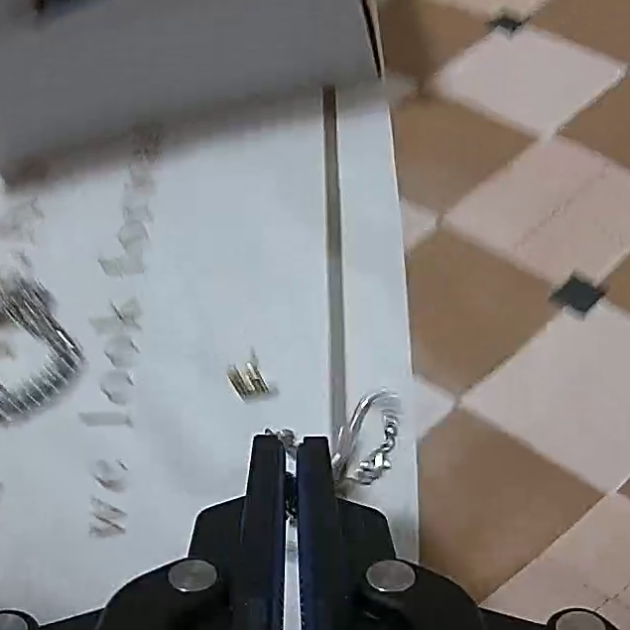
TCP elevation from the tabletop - 0.046 meters.
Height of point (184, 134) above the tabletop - 0.000 meters.
